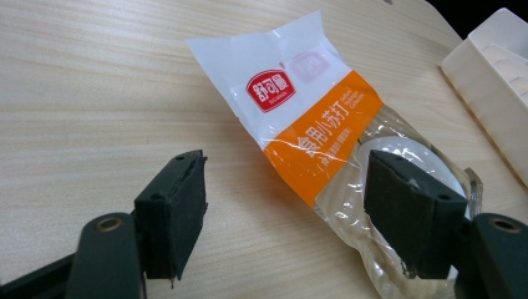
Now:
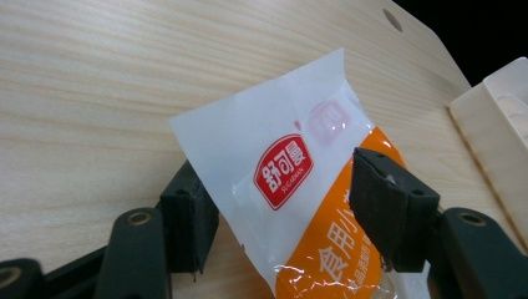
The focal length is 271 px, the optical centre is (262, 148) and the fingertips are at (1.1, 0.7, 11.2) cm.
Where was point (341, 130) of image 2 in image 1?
[321, 72]
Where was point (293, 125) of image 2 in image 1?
[278, 64]
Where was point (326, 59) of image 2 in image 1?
[304, 19]
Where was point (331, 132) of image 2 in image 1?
[312, 73]
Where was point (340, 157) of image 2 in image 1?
[320, 90]
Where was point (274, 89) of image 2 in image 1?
[261, 38]
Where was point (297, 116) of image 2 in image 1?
[281, 59]
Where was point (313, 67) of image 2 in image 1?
[293, 26]
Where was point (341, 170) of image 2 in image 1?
[321, 98]
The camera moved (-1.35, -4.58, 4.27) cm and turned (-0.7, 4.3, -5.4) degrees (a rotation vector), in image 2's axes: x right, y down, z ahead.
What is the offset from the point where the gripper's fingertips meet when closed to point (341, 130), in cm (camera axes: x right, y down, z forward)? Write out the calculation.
Match in image 1: (321, 72)
Lens distortion: small
Corrected for the turn = (321, 72) rotated by (0.7, -4.3, 5.4) degrees = (307, 74)
Parallax in y = 74 - 130 = -56 px
Pixels from centre = 74 - 148 = -74 px
Depth = (focal length * move down - pixels from centre * move ahead) / parallax = (271 * (-4.58) - (-74) * 4.27) / (-56) = (-1241.18 - (-315.98)) / (-56) = -925.2 / (-56) = 16.5 cm
Right of the camera = (x - centre x) * depth / focal length = (341 - 262) * 16.5 / 271 = 4.8 cm
Down from the camera = (y - centre y) * depth / focal length = (130 - 148) * 16.5 / 271 = -1.1 cm
From the fingertips = (right, down, depth) - fingertips = (4.8, -1.1, 16.5) - (1.1, 0.7, 11.2) = (3.7, -1.8, 5.3) cm
Would the fingertips close on that exact spot? no
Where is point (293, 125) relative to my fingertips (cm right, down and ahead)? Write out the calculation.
Match in image 1: (278, 64)
Lens distortion: small
Corrected for the turn = (278, 64) rotated by (0.7, -4.3, 5.4) degrees = (266, 62)
Parallax in y = 62 - 125 = -63 px
Pixels from centre = 62 - 148 = -86 px
Depth = (focal length * move down - pixels from centre * move ahead) / parallax = (271 * (-4.58) - (-86) * 4.27) / (-63) = (-1241.18 - (-367.22)) / (-63) = -873.96 / (-63) = 13.9 cm
Right of the camera = (x - centre x) * depth / focal length = (293 - 262) * 13.9 / 271 = 1.6 cm
Down from the camera = (y - centre y) * depth / focal length = (125 - 148) * 13.9 / 271 = -1.2 cm
From the fingertips = (right, down, depth) - fingertips = (1.6, -1.2, 13.9) - (1.1, 0.7, 11.2) = (0.5, -1.9, 2.7) cm
Would the fingertips close on that exact spot? no
